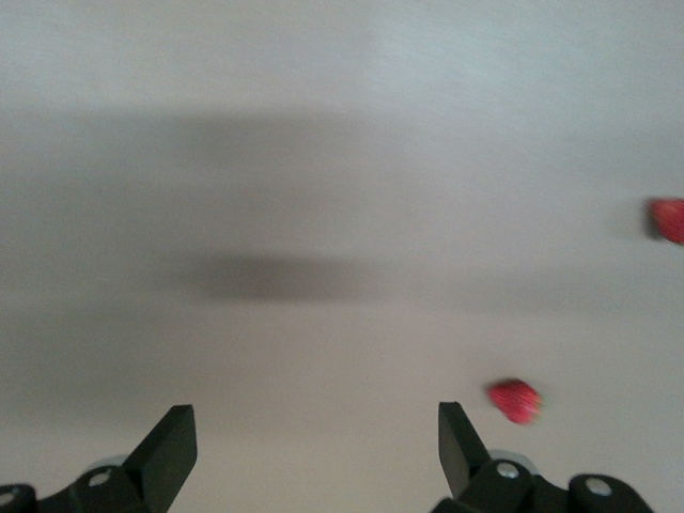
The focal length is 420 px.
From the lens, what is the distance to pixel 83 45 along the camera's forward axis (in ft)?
0.821

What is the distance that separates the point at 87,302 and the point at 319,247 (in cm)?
18.6

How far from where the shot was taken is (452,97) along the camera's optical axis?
0.257 m

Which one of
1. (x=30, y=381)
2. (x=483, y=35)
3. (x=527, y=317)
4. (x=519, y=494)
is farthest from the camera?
(x=30, y=381)

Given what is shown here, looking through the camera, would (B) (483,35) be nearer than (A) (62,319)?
Yes

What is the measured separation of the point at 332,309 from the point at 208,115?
0.159m

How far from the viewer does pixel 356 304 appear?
31.1 centimetres

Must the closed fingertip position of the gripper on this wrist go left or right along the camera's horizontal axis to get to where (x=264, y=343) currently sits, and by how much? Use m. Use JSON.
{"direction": "left", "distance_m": 0.052}

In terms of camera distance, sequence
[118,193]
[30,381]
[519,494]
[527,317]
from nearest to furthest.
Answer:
1. [519,494]
2. [118,193]
3. [527,317]
4. [30,381]

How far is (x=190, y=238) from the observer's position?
295mm

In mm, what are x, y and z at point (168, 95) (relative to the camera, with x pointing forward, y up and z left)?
(260, 103, 112)

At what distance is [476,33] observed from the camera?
24.3cm

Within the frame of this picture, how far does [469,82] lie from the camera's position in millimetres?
253

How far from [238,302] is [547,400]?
0.264 meters

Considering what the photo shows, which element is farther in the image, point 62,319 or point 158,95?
point 62,319

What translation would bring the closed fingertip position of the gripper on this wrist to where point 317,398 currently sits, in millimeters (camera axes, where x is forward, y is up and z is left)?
(180, -57, 11)

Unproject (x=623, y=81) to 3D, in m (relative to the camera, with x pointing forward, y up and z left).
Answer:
(0.251, 0.108, -0.171)

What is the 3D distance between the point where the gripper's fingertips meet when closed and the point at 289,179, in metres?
0.163

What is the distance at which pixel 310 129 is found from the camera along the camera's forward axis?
26.6cm

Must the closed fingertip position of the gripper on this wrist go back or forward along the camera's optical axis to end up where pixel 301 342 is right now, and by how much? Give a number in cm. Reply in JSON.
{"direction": "forward", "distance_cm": 16.1}

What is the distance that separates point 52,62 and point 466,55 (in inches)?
10.02

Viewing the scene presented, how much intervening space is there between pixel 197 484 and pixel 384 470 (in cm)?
17.4

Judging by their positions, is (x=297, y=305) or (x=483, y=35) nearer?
(x=483, y=35)

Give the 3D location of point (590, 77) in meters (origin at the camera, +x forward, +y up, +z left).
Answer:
(0.251, 0.111, -0.150)

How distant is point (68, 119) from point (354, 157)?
0.187 m

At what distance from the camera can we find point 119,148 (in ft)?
0.894

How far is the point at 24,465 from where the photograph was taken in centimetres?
37.4
